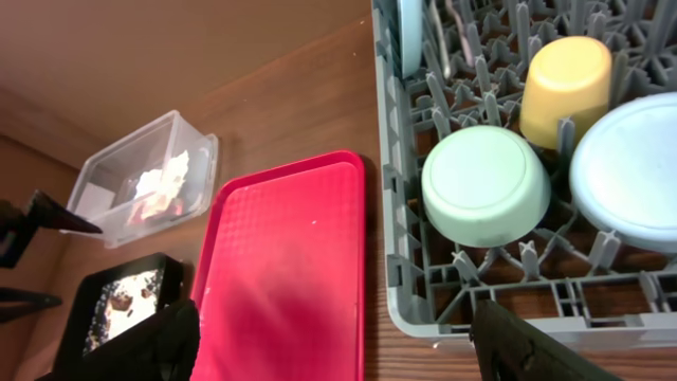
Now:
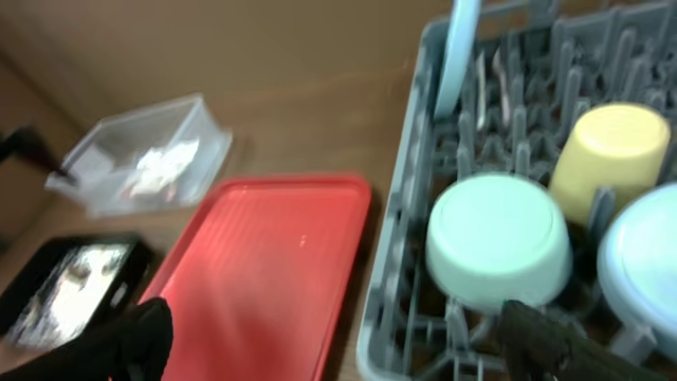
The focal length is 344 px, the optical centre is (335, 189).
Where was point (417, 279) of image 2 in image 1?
[423, 230]
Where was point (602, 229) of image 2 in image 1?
[570, 153]
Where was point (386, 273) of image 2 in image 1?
[396, 236]
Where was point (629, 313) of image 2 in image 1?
[599, 223]
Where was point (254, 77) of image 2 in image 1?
[218, 72]
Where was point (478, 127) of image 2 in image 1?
[446, 75]
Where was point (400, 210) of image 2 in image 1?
[394, 177]
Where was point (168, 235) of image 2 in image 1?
[190, 246]
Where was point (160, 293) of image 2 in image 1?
[201, 299]
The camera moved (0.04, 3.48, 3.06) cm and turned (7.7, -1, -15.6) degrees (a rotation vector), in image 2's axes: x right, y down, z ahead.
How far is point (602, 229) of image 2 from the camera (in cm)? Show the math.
Match in image 1: (570, 153)
Lens distortion: small
Without the rotation = (570, 153) rotated by (-7.7, 1, 15.6) degrees = (575, 265)
Parallax in y = 265 − 229 = 36 px
Pixels from centre = 265 − 189 = 76 px
Depth = (focal length × move down − pixels from centre × move ahead) ÷ parallax = (344 × 3.48 − 76 × 3.06) ÷ 36 = (1197.12 − 232.56) ÷ 36 = 964.56 ÷ 36 = 26.8 cm
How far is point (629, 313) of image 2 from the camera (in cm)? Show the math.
Match in image 1: (599, 223)
Lens distortion: small
Without the rotation = (599, 223) rotated by (-7.7, 1, 15.6) degrees = (592, 346)
Parallax in x = 592 − 629 = -37 px
Pixels from centre = 592 − 335 = 257 px
Depth = (focal length × move right − pixels from centre × move ahead) ÷ parallax = (344 × 0.04 − 257 × 3.06) ÷ (-37) = (13.76 − 786.42) ÷ (-37) = -772.66 ÷ (-37) = 20.9 cm
